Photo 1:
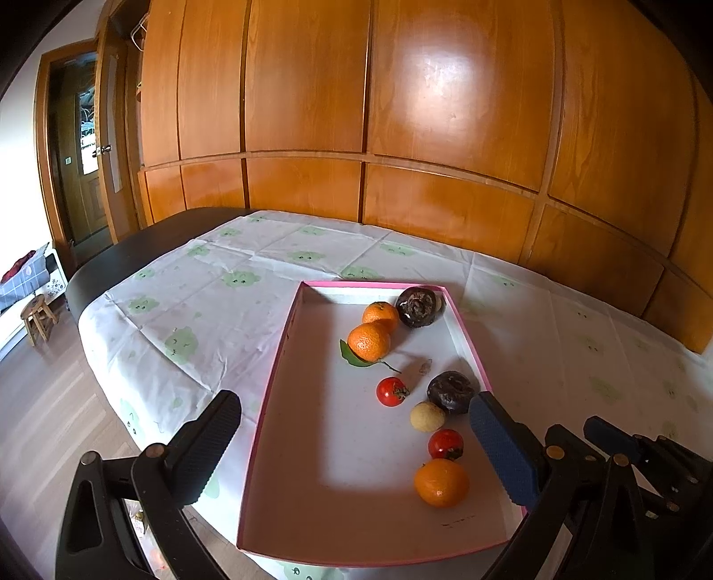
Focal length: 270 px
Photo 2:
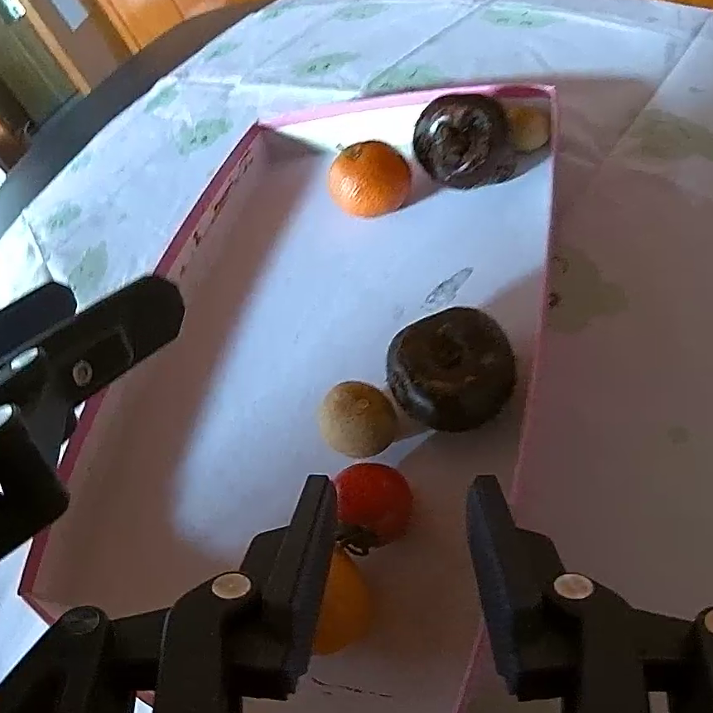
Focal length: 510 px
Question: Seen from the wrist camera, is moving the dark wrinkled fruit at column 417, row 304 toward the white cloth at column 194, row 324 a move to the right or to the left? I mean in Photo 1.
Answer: Left.

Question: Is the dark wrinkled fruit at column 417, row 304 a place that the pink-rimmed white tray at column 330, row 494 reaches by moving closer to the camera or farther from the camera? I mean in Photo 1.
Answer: Farther.

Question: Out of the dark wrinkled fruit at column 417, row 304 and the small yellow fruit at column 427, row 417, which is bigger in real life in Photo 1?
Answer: The dark wrinkled fruit.

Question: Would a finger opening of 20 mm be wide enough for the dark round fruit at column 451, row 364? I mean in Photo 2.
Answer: No.

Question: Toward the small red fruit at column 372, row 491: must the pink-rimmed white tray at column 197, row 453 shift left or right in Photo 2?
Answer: Right.

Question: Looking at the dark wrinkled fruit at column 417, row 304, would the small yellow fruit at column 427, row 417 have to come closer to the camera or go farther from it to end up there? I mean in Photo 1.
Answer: Farther.

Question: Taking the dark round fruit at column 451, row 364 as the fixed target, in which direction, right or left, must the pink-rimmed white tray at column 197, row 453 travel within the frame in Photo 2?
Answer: Right.

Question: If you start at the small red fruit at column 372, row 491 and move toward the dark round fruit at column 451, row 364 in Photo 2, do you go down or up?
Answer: Up.

